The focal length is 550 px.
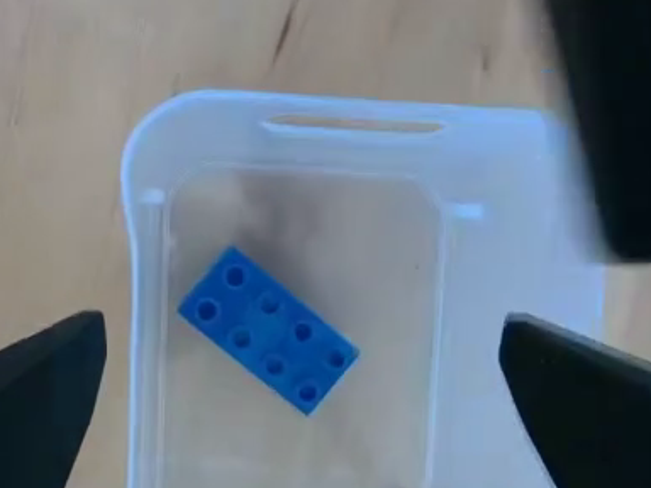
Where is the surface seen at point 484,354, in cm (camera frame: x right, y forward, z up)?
(7.1, 26.1, -5.1)

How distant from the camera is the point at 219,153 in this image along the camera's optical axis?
0.224m

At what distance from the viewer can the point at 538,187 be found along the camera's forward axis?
0.266 meters

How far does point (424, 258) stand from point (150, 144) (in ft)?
0.422

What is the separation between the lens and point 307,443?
238mm

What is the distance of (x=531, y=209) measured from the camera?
265 millimetres

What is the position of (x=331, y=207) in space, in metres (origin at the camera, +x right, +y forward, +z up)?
(0.002, 0.238, 0.016)

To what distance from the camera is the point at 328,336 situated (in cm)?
20.2

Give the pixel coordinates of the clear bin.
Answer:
(144,192)

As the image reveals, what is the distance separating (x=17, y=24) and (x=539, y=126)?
228mm

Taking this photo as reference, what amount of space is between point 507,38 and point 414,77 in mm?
48

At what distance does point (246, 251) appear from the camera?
0.748 ft

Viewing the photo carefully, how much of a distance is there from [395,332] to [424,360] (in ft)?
0.062

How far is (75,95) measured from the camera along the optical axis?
20.6cm

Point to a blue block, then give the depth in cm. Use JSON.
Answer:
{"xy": [268, 331], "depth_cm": 19.7}

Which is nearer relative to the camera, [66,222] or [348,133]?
[66,222]

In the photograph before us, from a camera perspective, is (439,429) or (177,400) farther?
(439,429)

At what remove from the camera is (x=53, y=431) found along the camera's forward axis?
0.268ft

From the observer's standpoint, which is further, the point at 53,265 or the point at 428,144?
the point at 428,144
